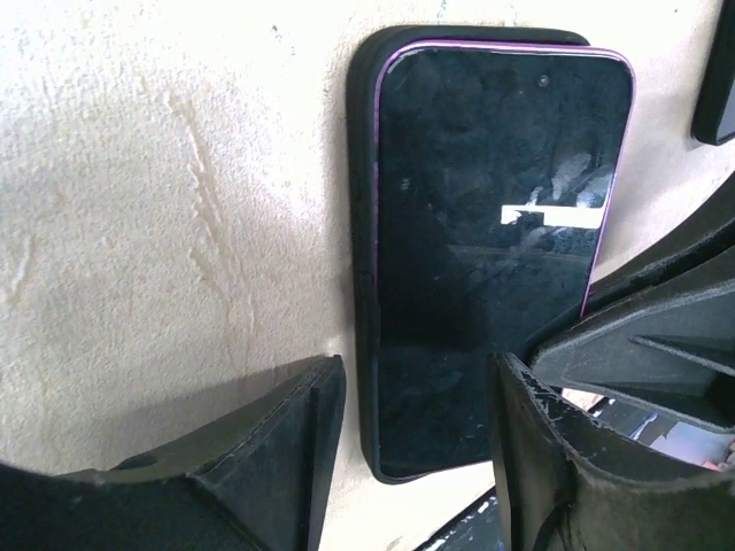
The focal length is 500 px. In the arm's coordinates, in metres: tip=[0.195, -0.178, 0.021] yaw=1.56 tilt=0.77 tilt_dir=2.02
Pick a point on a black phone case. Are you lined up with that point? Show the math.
Black phone case: at (395, 37)
Going straight down, the gripper lands at: (409, 358)
Gap right in the picture: about 0.001 m
Gap up in the picture: about 0.087 m
Picture right, in the arm's axes = (cos(yaw), sin(yaw)) = (cos(1.56), sin(1.56)) = (0.011, 1.000)
Picture up, in the arm's axes = (-sin(yaw), cos(yaw)) = (-1.000, 0.011)
Move = gap right * picture right + gap up * picture up = 0.001 * (0.011, 1.000) + 0.087 * (-1.000, 0.011) = (-0.087, 0.002) m
New position = tip + move = (0.195, -0.178) + (-0.087, 0.002) = (0.108, -0.176) m
Distance to move = sqrt((-0.087)^2 + 0.002^2) = 0.087 m
Lined up (within 0.02 m)? 0.087 >= 0.02, so no
